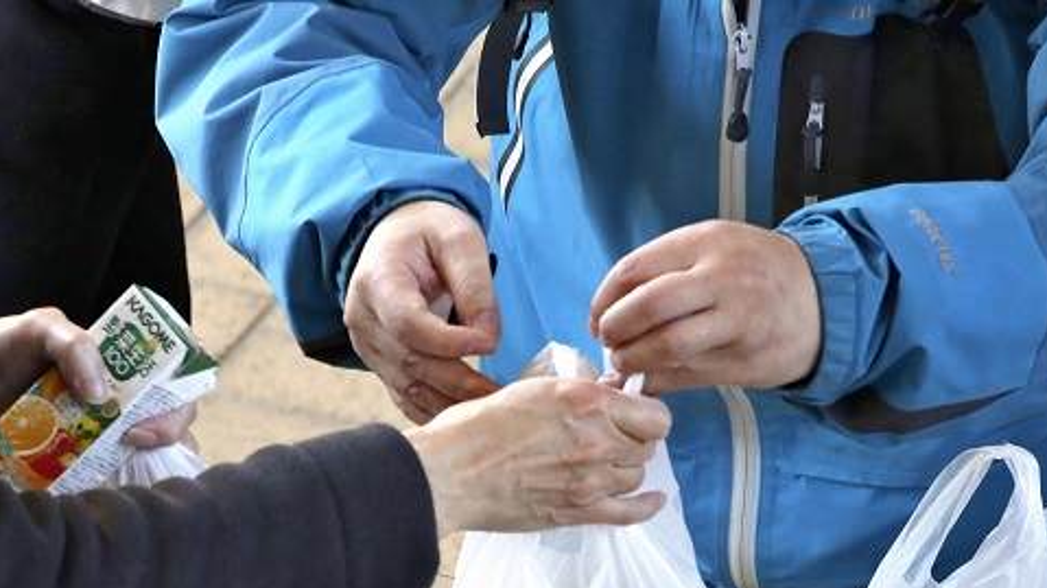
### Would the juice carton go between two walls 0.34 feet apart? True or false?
true

